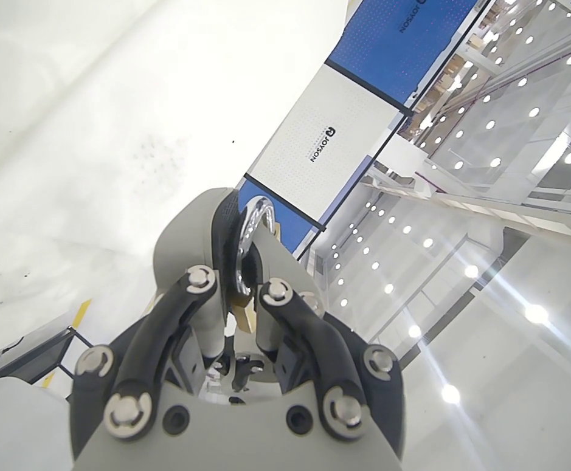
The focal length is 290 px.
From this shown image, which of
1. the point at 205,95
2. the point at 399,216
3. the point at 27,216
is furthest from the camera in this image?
the point at 399,216

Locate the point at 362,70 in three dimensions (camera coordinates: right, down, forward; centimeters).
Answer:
(73.5, -157.3, 278.0)

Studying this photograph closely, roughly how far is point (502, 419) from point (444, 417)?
57.57 inches

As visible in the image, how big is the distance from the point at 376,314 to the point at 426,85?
29.364ft

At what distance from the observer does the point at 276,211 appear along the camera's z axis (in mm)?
3228

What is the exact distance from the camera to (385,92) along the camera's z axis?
280.4 centimetres

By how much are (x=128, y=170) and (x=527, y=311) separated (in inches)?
373.66

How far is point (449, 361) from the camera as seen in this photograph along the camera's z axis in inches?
338.26

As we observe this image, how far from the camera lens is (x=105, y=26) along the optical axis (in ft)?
0.462

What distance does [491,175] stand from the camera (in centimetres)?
881.9

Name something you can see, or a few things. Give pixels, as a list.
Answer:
- silver shackle (250, 228)

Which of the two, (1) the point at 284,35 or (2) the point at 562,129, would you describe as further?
(2) the point at 562,129

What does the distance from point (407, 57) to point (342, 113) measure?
29.06 inches

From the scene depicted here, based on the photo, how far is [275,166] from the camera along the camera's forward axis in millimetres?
3123

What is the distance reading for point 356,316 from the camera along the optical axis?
10.987m

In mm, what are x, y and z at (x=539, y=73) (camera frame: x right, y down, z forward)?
(6817, -4314, 7892)

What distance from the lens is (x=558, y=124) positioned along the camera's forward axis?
7.181 metres

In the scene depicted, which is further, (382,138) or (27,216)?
(382,138)
